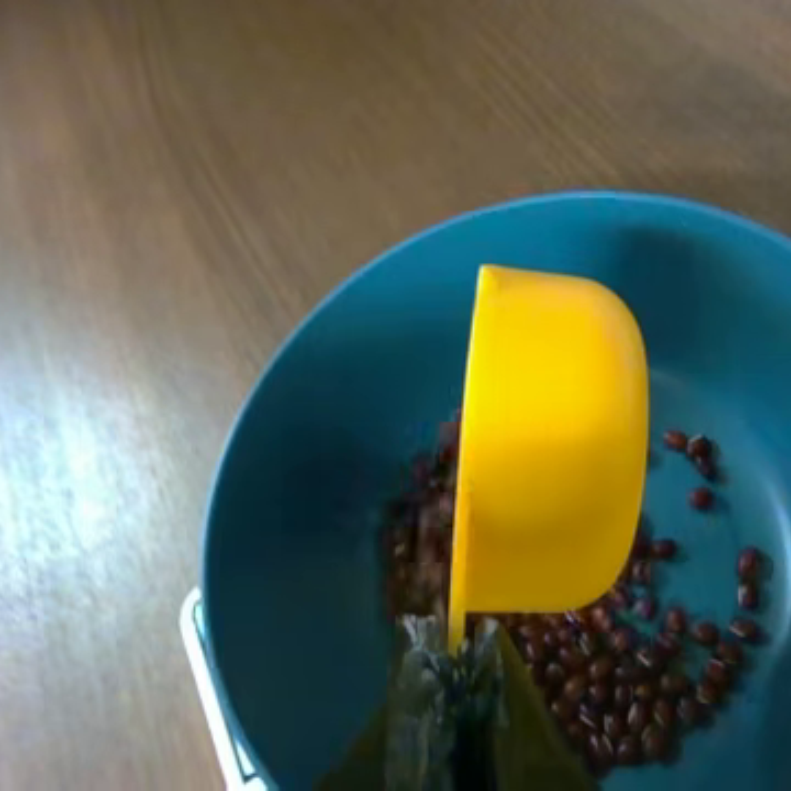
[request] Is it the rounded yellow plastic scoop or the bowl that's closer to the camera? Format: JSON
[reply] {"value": "rounded yellow plastic scoop"}
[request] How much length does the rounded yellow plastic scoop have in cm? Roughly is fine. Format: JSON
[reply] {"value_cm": 5}
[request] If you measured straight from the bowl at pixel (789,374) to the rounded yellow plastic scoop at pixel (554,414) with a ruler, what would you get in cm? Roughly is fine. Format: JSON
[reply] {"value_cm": 11}
